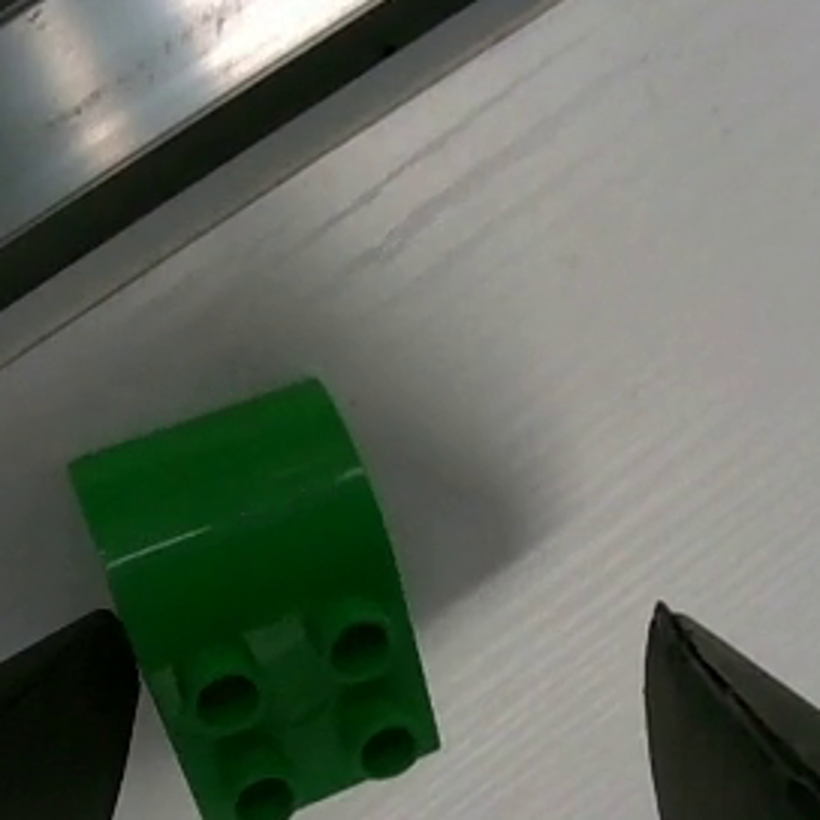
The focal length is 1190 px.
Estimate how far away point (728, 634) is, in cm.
19.0
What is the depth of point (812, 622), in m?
0.197
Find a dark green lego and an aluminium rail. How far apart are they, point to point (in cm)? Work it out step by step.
Dark green lego: at (266, 607), depth: about 12.9 cm
Aluminium rail: at (70, 70), depth: about 12.0 cm
Gap across the image: about 5.9 cm
Depth gap = 12.9 - 12.0 = 0.9 cm
Straight-line distance = sqrt(gap across the image^2 + depth gap^2) = sqrt(5.9^2 + 0.9^2) = 6.0 cm
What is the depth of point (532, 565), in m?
0.169
